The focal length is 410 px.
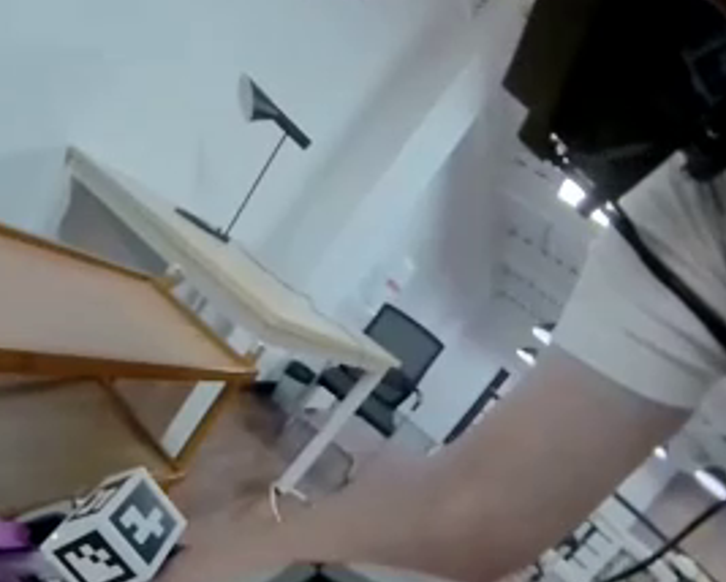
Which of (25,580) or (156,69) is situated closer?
(25,580)

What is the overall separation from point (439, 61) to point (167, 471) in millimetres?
2216

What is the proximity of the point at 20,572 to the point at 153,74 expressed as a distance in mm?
1295

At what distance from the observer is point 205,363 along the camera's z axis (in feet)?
1.524

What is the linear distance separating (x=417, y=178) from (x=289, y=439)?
1.523 meters

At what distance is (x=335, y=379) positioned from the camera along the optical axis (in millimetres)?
1912

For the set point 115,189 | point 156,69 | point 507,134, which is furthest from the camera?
point 507,134

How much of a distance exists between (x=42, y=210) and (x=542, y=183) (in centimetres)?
372.3

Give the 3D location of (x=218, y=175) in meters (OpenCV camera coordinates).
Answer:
(-0.533, -0.455, 1.497)

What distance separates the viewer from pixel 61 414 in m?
0.494

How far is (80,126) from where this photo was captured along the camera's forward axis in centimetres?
98.1

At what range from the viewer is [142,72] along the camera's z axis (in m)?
1.051

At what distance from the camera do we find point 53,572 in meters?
0.206

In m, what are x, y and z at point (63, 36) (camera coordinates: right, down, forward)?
(-0.713, -0.687, 0.814)

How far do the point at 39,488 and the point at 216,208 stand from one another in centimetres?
136.0

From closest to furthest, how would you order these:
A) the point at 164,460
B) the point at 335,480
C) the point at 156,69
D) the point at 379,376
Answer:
the point at 164,460, the point at 156,69, the point at 379,376, the point at 335,480

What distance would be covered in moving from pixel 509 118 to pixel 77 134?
3.146 meters

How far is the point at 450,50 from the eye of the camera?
2.051 m

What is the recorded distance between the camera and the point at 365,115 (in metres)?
1.985

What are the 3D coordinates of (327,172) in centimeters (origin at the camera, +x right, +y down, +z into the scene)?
(-16.1, -57.7, 199.1)

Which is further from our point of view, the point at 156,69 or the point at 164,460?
the point at 156,69

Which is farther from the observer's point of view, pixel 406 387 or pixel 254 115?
pixel 406 387

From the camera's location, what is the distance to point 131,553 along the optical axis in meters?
0.205
